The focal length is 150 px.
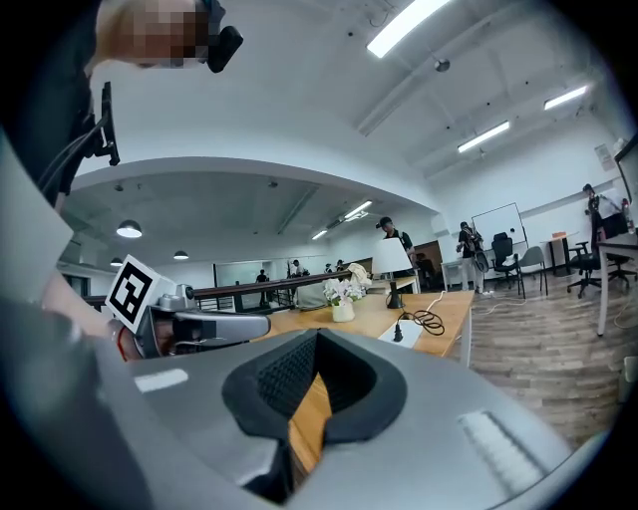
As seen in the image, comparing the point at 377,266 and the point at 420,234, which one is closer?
the point at 377,266

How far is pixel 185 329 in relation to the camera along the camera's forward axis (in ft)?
0.375

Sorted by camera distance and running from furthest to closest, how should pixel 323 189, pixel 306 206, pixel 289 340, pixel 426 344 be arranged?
pixel 306 206
pixel 323 189
pixel 426 344
pixel 289 340

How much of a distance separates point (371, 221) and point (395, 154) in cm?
278.3

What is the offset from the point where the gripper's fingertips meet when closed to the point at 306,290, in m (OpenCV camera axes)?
(-0.081, 0.193, 0.939)

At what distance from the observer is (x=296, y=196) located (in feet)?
12.903

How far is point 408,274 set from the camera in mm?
2108

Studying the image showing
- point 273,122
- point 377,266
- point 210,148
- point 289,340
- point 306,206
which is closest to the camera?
point 289,340

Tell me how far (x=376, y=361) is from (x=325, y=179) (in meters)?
1.968

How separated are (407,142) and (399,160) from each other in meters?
0.436

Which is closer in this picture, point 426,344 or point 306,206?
point 426,344

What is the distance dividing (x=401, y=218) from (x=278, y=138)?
14.314 ft

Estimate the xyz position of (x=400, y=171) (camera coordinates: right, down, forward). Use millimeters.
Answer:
(1673, -1728, 2661)

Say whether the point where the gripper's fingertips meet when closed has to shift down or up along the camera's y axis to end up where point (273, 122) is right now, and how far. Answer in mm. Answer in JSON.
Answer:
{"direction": "up", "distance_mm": 1692}

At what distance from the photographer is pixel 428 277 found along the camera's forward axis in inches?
137.58

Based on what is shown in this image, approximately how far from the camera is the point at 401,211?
174.76 inches

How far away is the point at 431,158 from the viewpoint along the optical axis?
273.0cm

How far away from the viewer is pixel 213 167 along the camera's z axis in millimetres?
1142

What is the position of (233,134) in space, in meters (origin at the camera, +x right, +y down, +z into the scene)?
(-0.864, -1.227, 1.171)

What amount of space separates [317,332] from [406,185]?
3.420 m

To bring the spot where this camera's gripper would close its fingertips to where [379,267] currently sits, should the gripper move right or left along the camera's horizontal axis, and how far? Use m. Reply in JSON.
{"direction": "right", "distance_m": 0.307}

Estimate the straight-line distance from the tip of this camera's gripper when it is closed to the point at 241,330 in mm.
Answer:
90

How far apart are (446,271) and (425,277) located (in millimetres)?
572

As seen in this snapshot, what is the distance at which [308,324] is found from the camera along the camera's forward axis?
0.698 metres

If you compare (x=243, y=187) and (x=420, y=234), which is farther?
(x=420, y=234)

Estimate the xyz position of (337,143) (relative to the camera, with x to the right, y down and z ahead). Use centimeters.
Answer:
(26.9, -163.1, 190.4)

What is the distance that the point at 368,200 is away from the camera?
4096mm
